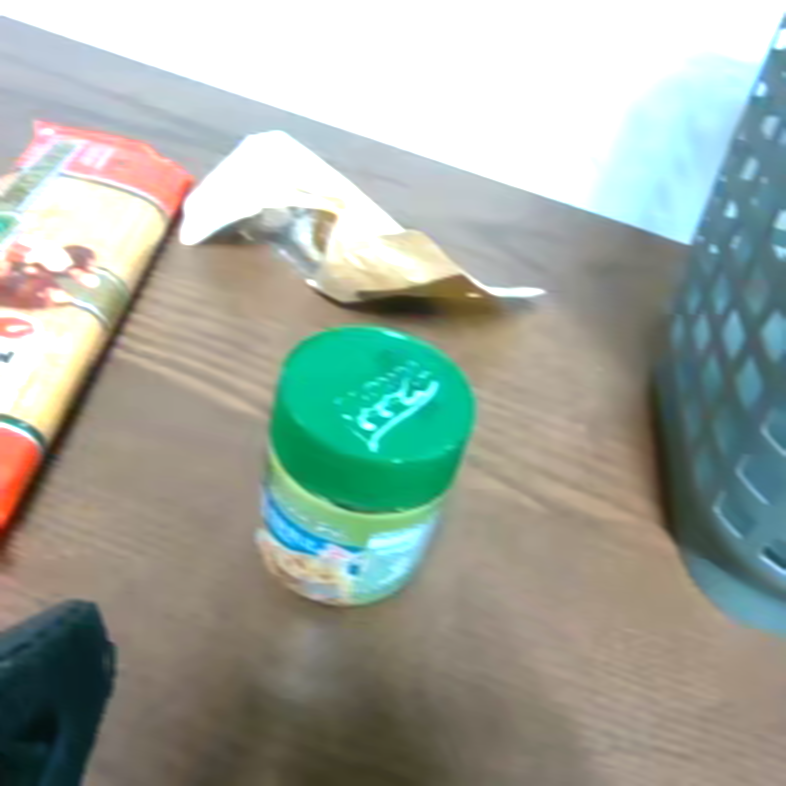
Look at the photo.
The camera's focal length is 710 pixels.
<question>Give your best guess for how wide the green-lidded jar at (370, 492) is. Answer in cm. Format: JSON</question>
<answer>{"estimate_cm": 5.9}</answer>
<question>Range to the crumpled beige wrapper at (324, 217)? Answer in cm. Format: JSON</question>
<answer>{"estimate_cm": 40.4}</answer>
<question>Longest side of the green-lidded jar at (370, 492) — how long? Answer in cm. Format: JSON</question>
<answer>{"estimate_cm": 10.1}</answer>
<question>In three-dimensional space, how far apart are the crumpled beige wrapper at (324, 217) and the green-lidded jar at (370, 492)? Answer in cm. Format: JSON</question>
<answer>{"estimate_cm": 23.4}</answer>
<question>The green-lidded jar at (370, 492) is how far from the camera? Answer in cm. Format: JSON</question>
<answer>{"estimate_cm": 21.6}</answer>
